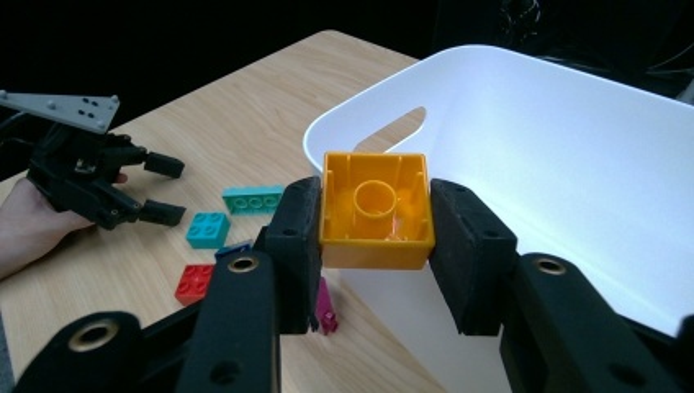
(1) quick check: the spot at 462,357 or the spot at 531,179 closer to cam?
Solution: the spot at 462,357
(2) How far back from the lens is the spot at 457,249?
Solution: ~8.2 cm
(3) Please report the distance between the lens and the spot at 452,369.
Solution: ~20.7 cm
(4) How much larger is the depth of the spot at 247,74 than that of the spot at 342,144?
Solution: ~34.6 cm
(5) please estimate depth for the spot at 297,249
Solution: ~7.5 cm
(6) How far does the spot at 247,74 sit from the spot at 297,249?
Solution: ~58.6 cm
